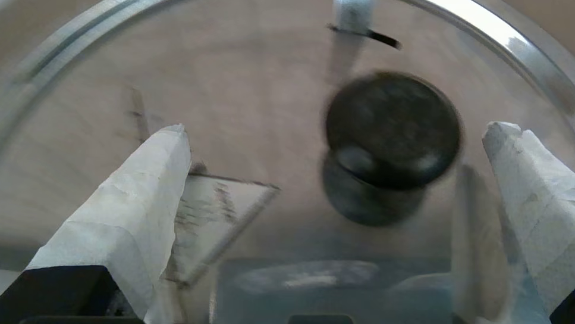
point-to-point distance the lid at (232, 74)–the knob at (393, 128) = 7.4 centimeters
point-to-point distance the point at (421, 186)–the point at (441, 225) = 2.1 centimeters
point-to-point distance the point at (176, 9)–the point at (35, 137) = 8.0 centimeters
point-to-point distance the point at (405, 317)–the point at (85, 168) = 12.1 centimeters
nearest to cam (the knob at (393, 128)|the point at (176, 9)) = The knob at (393, 128)
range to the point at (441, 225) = 13.0 centimeters
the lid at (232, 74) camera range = 16.0 centimeters
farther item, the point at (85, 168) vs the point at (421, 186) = The point at (85, 168)
